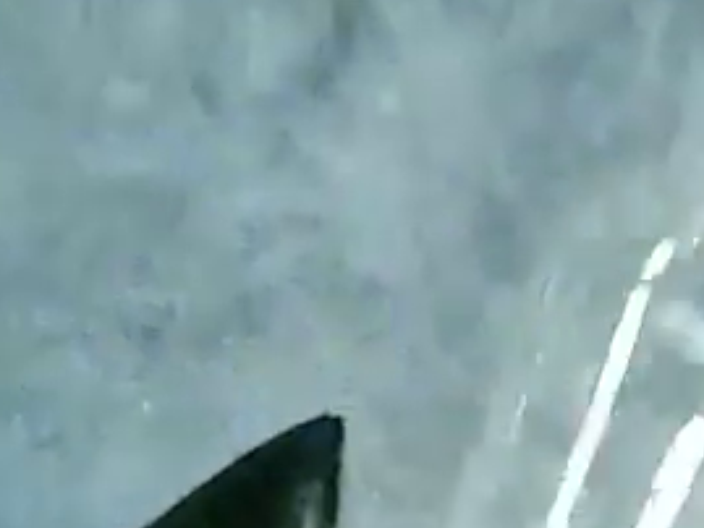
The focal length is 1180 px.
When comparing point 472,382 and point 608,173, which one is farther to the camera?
point 472,382

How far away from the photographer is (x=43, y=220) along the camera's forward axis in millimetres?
195

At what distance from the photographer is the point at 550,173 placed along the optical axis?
0.17 m

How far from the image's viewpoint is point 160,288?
0.649 ft

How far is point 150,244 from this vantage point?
19.3cm

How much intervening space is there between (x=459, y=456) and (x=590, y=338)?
0.04 metres

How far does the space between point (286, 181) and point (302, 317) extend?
0.084 ft

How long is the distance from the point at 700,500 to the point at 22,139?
0.12m

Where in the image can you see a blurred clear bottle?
[613,513]

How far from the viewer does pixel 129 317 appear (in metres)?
0.20

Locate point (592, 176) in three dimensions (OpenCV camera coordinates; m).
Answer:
(0.035, -0.013, 0.169)

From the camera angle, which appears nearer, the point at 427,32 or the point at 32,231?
the point at 427,32

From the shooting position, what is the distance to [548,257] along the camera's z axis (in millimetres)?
178

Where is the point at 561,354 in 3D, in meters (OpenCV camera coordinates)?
(0.034, 0.015, 0.188)

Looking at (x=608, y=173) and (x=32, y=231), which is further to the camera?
(x=32, y=231)

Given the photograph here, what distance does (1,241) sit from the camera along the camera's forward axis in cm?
19.9

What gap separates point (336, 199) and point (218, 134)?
0.02m

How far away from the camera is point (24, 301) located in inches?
8.08
